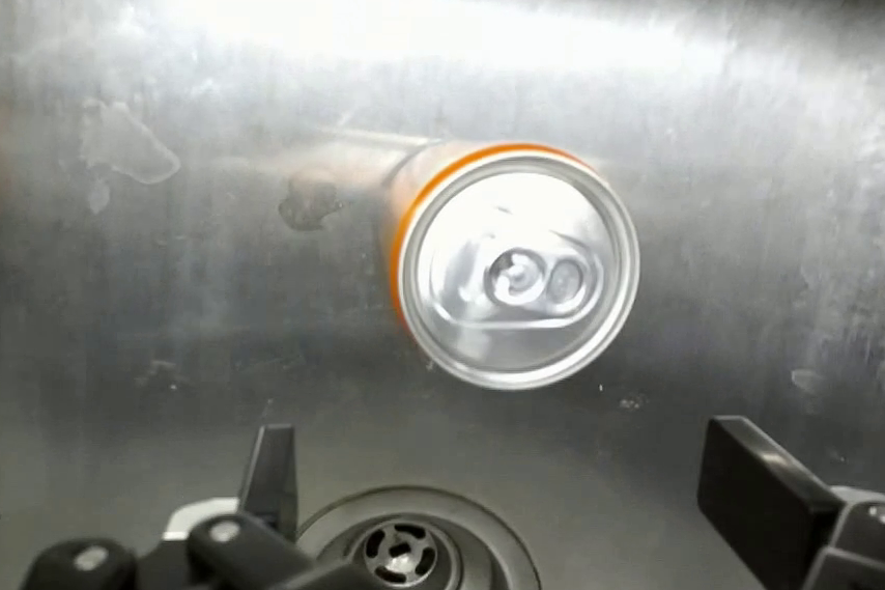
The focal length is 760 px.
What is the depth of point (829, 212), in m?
0.255
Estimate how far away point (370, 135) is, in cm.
24.7
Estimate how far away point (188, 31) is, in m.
0.235
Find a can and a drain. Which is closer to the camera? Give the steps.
Can: at (508, 226), depth: about 16.3 cm
Drain: at (420, 535), depth: about 29.7 cm
Compare the depths: 16.3 < 29.7
Closer: can
